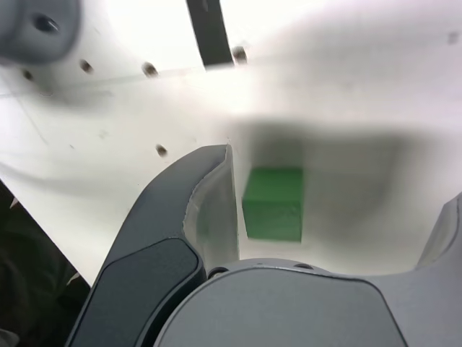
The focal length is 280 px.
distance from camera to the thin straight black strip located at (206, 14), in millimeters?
163 mm.

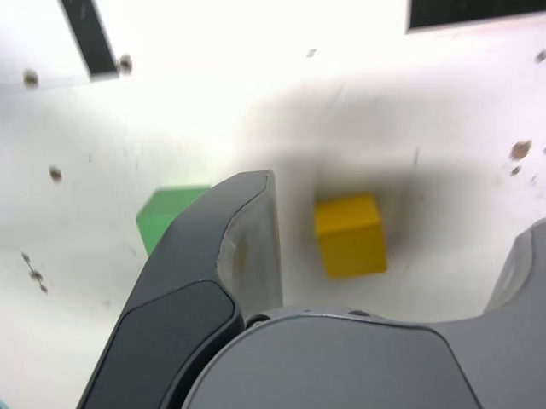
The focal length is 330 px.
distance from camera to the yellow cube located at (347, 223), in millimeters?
214 mm.

